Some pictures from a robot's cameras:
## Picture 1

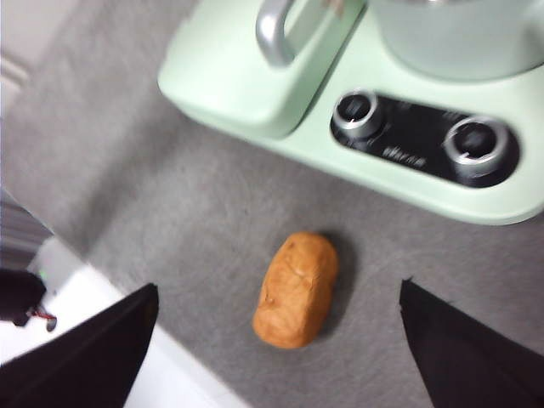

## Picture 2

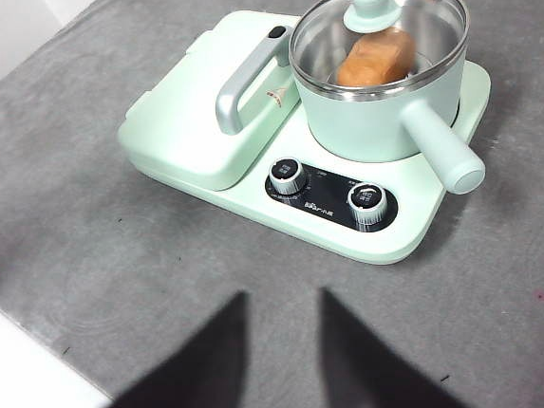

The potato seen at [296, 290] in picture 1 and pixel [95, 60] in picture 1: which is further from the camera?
pixel [95, 60] in picture 1
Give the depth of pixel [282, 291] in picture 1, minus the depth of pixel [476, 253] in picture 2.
-99 mm
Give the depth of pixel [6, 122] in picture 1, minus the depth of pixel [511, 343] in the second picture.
344 mm
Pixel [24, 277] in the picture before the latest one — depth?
490 mm
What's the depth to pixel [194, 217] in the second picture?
502 mm
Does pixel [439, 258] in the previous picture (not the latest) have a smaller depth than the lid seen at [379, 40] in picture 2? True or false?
true
